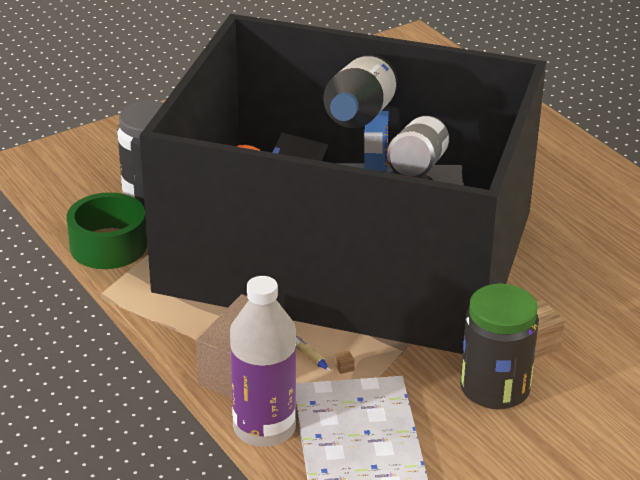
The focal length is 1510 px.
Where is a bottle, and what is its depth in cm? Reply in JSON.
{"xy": [360, 91], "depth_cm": 170.2}
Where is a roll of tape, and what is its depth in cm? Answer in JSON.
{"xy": [107, 243], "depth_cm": 180.7}
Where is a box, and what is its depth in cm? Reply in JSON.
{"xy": [376, 143], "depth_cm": 180.0}
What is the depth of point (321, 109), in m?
1.924
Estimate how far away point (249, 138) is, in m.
1.983
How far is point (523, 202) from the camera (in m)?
1.837
